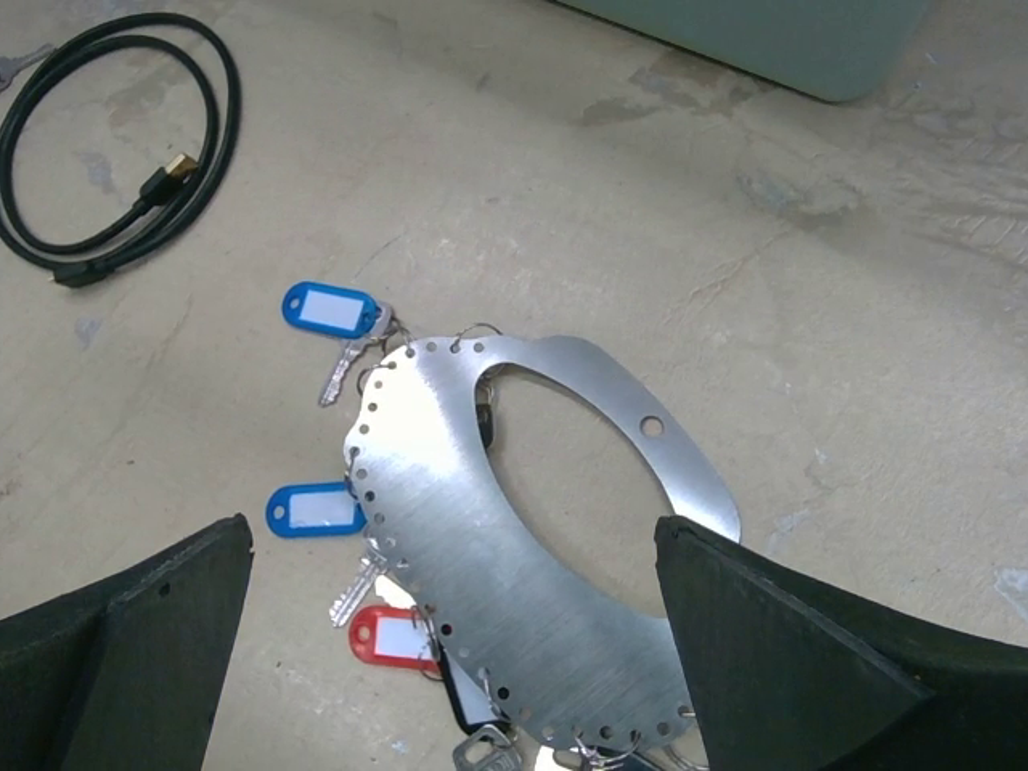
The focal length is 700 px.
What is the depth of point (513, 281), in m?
0.299
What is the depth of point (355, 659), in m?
0.277
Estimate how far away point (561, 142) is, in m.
0.310
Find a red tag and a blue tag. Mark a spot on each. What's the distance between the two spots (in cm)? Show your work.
Red tag: at (391, 635), depth ≈ 27.2 cm
Blue tag: at (323, 309), depth ≈ 31.5 cm
Gap in the image plane ≈ 13.7 cm
Depth gap = 31.5 − 27.2 = 4.3 cm
Distance = √(gap in the image plane² + depth gap²) = √(13.7² + 4.3²) = 14.4 cm
